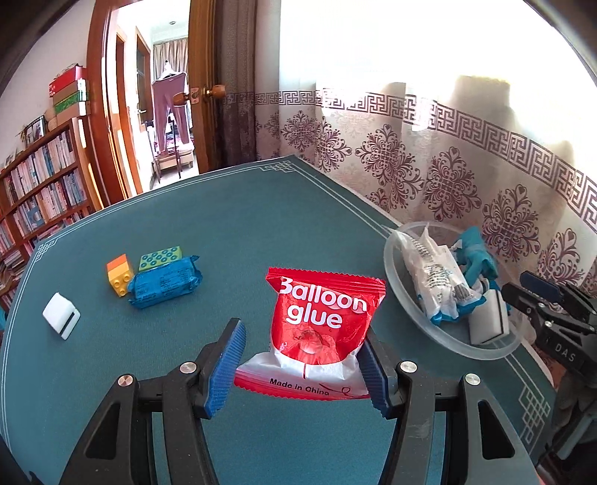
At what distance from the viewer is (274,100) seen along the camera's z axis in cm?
73.1

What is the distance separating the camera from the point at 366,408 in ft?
0.530

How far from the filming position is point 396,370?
0.240 ft

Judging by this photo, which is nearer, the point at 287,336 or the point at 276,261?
the point at 287,336

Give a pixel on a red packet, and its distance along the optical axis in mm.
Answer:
(322, 328), 102 mm

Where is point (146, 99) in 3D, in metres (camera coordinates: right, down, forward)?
(-2.073, -2.189, 1.969)

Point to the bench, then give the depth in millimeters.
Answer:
(231,231), 331 millimeters

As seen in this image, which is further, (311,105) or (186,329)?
(311,105)

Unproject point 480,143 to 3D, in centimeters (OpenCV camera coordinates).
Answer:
(29.2, -19.2, 24.8)

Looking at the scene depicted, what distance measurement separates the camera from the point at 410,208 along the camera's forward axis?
1.151 ft

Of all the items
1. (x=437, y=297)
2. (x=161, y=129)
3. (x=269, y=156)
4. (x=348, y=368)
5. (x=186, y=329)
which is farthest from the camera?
(x=161, y=129)

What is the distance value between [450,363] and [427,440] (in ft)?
0.651

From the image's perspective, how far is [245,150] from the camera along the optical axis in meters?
0.941

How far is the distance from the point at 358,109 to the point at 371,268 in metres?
0.350

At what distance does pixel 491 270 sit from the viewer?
0.208m

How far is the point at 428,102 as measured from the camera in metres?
0.234

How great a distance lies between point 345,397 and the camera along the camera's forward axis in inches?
3.55

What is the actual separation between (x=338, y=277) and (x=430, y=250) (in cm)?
15.7

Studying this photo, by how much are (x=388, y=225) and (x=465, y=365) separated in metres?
0.250
